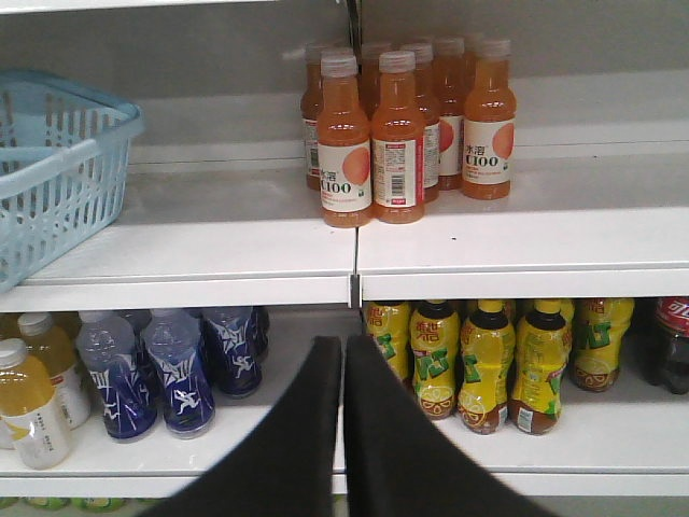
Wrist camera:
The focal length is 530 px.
To get to the peach drink bottle, must the yellow label move right or left in the picture?
A: left B: right
A
Based on the image, is the peach drink bottle less than 0.1m across?
A: No B: Yes
B
With the peach drink bottle as the fixed target, is the yellow label moved down or up in the image?
A: down B: up
B
